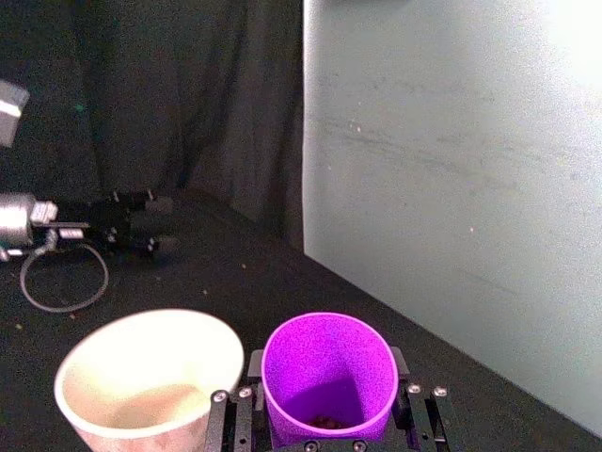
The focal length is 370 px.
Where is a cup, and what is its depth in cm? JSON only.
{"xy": [134, 386], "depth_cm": 32.8}
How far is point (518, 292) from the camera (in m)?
0.666
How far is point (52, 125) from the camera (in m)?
0.743
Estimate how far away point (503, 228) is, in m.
0.664
